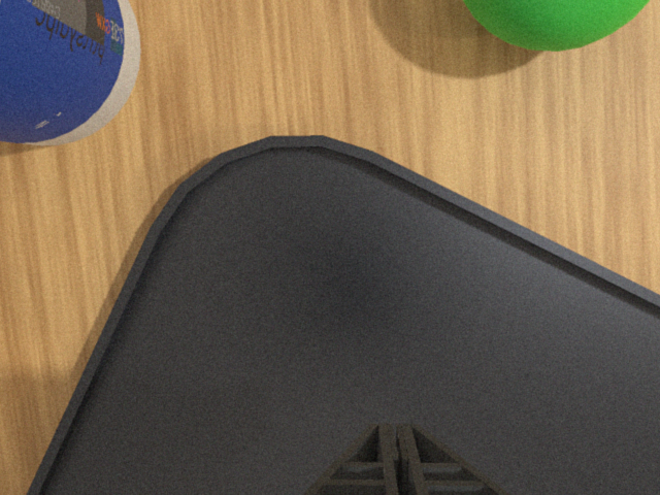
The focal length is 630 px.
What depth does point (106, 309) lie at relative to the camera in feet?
0.671

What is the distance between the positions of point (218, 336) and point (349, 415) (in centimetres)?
4.9

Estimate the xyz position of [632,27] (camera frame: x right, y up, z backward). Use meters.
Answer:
(0.093, 0.068, -0.194)

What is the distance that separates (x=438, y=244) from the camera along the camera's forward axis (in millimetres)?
198

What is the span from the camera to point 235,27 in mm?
195

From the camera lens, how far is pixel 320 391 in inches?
8.02

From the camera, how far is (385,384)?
0.203 metres

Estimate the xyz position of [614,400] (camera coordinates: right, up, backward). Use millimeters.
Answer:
(92, -50, -203)

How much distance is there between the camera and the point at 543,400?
0.667 ft

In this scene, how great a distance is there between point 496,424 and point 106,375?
0.413 feet

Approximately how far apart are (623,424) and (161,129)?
17.5 centimetres

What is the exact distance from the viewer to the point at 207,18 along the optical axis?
0.195 meters

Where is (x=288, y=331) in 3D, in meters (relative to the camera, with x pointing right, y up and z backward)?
(-0.013, -0.027, -0.202)

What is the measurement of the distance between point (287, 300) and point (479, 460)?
3.21 inches

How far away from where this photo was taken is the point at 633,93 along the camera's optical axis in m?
0.196

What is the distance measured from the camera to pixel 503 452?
205mm

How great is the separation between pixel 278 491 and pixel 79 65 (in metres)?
0.141

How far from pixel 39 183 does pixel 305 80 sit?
89 mm
